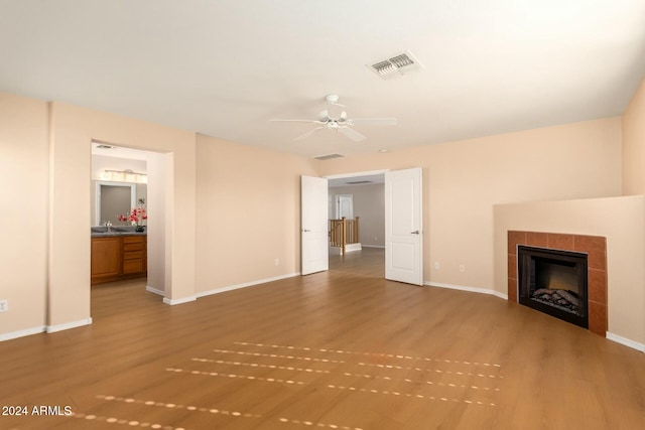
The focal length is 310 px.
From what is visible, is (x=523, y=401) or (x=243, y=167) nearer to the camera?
(x=523, y=401)

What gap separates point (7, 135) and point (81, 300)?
6.21 ft

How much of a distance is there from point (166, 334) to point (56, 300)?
1318 millimetres

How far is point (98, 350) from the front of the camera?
2.85m

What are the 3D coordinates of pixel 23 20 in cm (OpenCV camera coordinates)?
(-196, -128, 202)

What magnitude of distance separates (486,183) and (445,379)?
3536mm

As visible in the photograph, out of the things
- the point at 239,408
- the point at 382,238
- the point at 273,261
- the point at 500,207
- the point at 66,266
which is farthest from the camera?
the point at 382,238

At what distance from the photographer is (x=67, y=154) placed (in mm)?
3447

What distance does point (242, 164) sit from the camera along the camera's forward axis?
5.43 m

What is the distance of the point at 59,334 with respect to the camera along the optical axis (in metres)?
3.24

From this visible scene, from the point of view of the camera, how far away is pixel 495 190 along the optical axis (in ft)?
15.8

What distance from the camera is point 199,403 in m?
2.04

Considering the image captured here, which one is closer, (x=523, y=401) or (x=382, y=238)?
(x=523, y=401)

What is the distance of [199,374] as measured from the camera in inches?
95.3

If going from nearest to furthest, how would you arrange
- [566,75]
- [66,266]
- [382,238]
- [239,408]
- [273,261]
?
[239,408], [566,75], [66,266], [273,261], [382,238]

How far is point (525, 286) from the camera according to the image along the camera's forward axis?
4.21 m

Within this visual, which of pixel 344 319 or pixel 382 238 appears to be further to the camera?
pixel 382 238

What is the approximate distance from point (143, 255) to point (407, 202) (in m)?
5.27

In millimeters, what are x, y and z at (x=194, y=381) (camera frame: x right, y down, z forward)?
(-968, 1253, 2318)

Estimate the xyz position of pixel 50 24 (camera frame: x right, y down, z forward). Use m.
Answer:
(-1.82, -1.28, 2.06)

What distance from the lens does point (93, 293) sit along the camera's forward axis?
4.92 meters

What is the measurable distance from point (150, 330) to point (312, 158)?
4577 mm

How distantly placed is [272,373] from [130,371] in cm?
115
